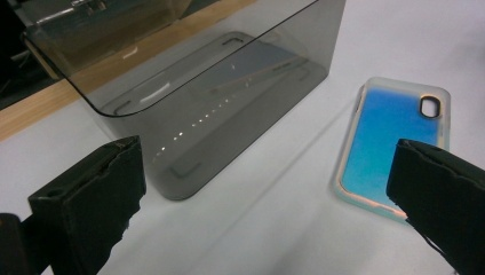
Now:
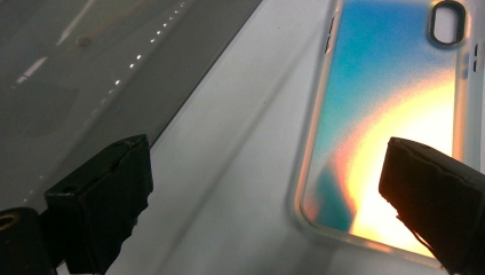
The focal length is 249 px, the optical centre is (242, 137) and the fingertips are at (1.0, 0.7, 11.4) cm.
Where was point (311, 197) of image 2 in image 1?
[346, 179]
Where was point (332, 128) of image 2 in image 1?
[359, 149]
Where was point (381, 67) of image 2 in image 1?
[389, 123]
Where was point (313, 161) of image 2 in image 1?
[348, 162]
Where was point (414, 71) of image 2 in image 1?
[410, 128]
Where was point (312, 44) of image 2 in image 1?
[348, 108]
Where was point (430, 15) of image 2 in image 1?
[419, 102]
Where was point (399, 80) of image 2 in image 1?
[401, 132]
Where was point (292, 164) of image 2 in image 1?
[334, 165]
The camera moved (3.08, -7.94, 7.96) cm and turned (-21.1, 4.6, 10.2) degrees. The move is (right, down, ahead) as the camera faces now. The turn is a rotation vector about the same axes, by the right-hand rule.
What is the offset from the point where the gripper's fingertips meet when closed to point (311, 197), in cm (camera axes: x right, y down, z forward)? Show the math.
Same point in image 1: (346, 179)
Lens distortion: small
Corrected for the turn = (346, 179) rotated by (21.1, -4.6, -10.2) degrees = (322, 69)
Disparity in y = 69 - 197 = -128 px
Pixels from centre = 69 - 137 = -68 px
Depth = (focal length · move down - pixels from centre · move ahead) / disparity = (249 · (-7.94) - (-68) · 7.96) / (-128) = (-1977.06 - (-541.28)) / (-128) = -1435.78 / (-128) = 11.2 cm
Right of the camera = (x - centre x) · depth / focal length = (311 - 242) · 11.2 / 249 = 3.1 cm
Down from the camera = (y - centre y) · depth / focal length = (197 - 137) · 11.2 / 249 = 2.7 cm
Offset = (right, down, depth) - fingertips = (3.1, 2.7, 11.2) - (1.0, 0.7, 11.4) = (2.1, 2.0, -0.2) cm
Between the fingers? no
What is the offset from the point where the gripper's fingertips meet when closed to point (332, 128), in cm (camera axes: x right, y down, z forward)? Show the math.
Same point in image 1: (359, 149)
Lens distortion: small
Corrected for the turn = (359, 149) rotated by (21.1, -4.6, -10.2) degrees = (334, 36)
Disparity in y = 36 - 128 = -92 px
Pixels from centre = 36 - 137 = -101 px
Depth = (focal length · move down - pixels from centre · move ahead) / disparity = (249 · (-7.94) - (-101) · 7.96) / (-92) = (-1977.06 - (-803.96)) / (-92) = -1173.1 / (-92) = 12.8 cm
Right of the camera = (x - centre x) · depth / focal length = (332 - 242) · 12.8 / 249 = 4.6 cm
Down from the camera = (y - centre y) · depth / focal length = (128 - 137) · 12.8 / 249 = -0.5 cm
Offset = (right, down, depth) - fingertips = (4.6, -0.5, 12.8) - (1.0, 0.7, 11.4) = (3.6, -1.2, 1.4) cm
Between the fingers? no
